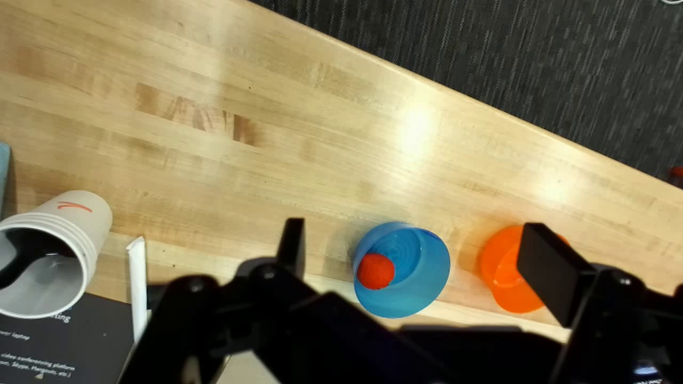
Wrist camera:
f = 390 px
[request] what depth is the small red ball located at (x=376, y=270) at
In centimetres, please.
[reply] approximately 44.9 centimetres
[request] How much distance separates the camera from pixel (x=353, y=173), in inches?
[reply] approximately 17.7 inches
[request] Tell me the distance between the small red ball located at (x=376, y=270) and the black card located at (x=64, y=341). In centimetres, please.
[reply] approximately 34.4 centimetres
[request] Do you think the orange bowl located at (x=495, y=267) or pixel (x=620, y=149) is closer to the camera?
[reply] the orange bowl located at (x=495, y=267)
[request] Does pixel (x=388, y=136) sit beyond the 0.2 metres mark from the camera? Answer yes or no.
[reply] yes
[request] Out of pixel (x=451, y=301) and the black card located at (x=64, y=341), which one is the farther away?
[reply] pixel (x=451, y=301)
